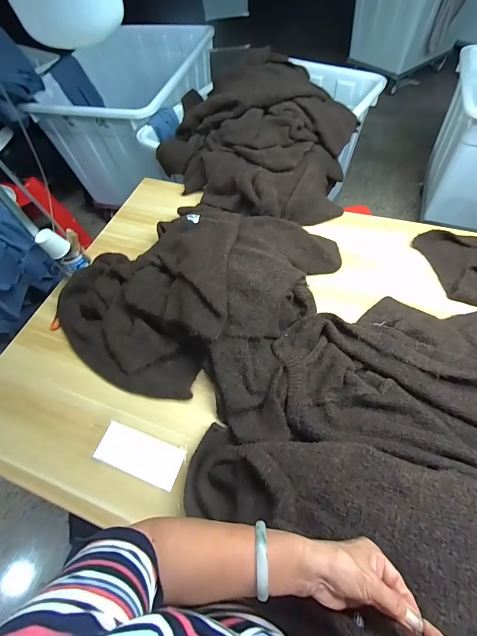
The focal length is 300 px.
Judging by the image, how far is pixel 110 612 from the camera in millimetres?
242

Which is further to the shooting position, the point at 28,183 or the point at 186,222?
the point at 28,183

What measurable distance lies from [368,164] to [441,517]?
2.42 meters

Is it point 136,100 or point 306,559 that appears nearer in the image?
point 306,559

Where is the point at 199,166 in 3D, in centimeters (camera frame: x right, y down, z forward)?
(-13.7, -53.9, 101.6)

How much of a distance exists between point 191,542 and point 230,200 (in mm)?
872

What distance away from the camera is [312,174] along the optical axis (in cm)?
91.3

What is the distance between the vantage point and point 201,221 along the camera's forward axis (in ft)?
2.67

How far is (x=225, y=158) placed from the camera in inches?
37.81

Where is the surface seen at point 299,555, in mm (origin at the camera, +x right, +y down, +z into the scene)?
(68, 264, 361)

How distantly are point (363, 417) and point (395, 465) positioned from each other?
5.21 inches

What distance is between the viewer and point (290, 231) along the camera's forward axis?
852mm

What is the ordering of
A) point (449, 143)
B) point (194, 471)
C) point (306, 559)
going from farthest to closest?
point (449, 143), point (194, 471), point (306, 559)

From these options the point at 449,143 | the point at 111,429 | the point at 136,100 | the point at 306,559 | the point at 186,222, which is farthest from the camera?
the point at 136,100

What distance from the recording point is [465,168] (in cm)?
127.5

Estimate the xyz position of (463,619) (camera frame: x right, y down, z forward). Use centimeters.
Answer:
(25.0, 33.2, 36.1)

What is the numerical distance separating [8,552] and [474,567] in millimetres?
1494

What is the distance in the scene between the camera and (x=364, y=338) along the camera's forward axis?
69.1 centimetres

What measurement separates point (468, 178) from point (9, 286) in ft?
6.28

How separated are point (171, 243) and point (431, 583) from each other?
787 millimetres

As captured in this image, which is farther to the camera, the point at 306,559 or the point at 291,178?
the point at 291,178

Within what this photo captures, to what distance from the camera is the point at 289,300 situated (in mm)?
690

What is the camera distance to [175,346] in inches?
29.29
